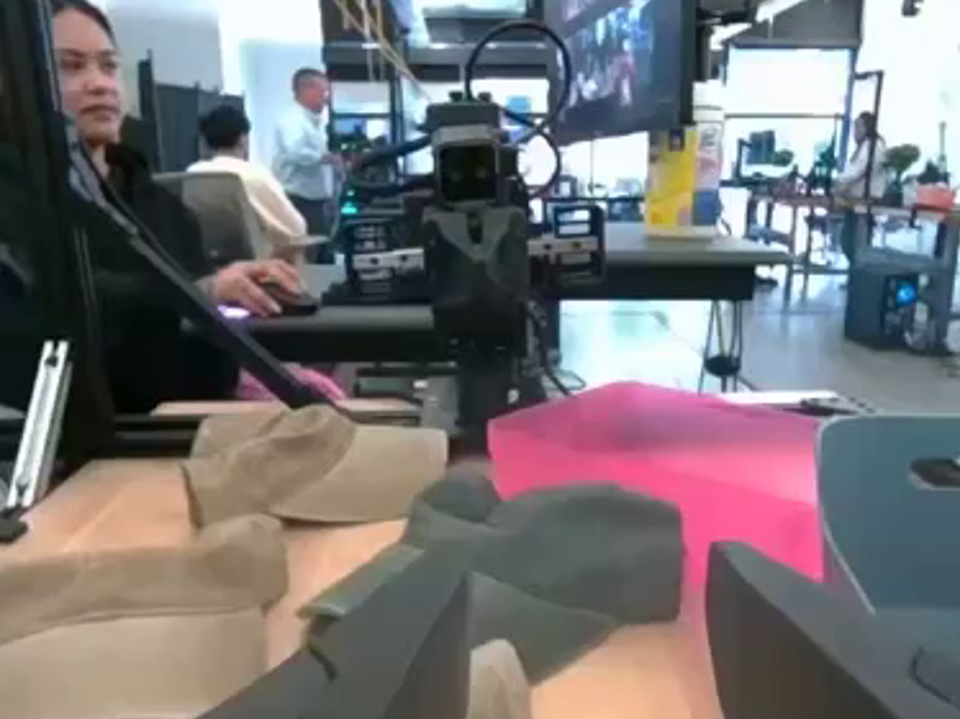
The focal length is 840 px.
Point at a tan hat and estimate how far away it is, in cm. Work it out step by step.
Location: (301, 466)
Edges: (186, 467), (445, 462)
Size in the image = √((445 − 186)² + (467 − 462)²) = 259 px
True size ≈ 18.8 cm
Depth = focal length × true size ÷ size in the image = 840 × 18.8 ÷ 259 = 61.0 cm
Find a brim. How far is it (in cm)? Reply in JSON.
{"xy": [142, 671], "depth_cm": 36.5}
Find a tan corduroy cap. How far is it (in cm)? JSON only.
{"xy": [96, 643], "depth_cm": 37.8}
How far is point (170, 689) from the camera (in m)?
0.360
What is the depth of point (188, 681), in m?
0.370
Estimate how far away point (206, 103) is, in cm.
322.0
